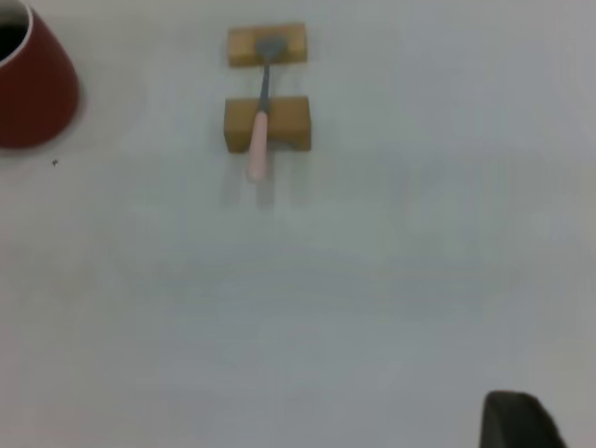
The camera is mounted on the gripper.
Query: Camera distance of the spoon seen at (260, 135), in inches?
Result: 21.1 in.
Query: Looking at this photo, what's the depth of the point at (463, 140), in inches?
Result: 22.5 in.
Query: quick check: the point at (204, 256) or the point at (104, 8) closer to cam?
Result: The point at (204, 256).
